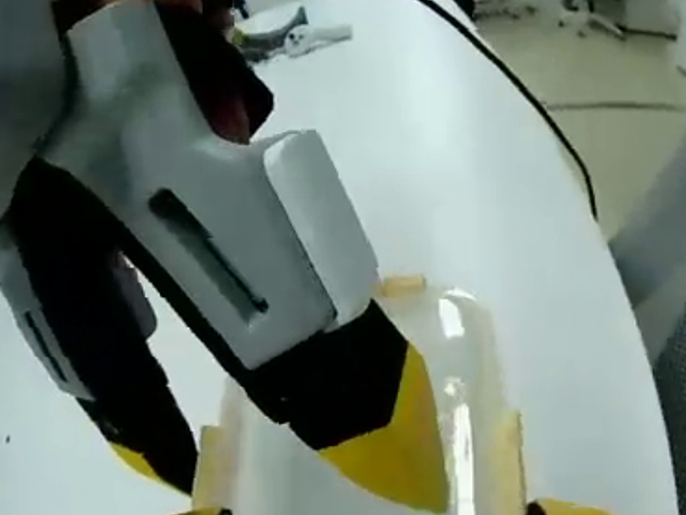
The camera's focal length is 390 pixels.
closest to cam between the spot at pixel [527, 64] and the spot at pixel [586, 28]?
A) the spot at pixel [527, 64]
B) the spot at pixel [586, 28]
A
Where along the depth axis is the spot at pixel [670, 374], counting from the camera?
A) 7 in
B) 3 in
A
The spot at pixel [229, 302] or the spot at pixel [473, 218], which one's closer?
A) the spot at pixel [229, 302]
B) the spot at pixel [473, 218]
A
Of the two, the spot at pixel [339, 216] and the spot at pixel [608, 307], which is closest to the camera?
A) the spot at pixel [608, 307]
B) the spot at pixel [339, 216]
B
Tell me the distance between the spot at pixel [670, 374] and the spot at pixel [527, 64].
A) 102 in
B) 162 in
A
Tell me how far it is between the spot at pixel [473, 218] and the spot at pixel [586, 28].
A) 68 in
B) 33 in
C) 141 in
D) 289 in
C
